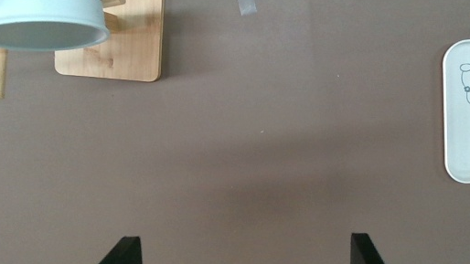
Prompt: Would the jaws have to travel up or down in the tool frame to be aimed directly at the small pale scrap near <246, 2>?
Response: up

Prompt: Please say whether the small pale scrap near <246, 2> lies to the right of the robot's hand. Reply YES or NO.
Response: NO

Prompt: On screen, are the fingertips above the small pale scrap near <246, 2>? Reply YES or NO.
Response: NO

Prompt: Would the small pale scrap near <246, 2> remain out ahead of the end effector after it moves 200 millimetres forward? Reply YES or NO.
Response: YES

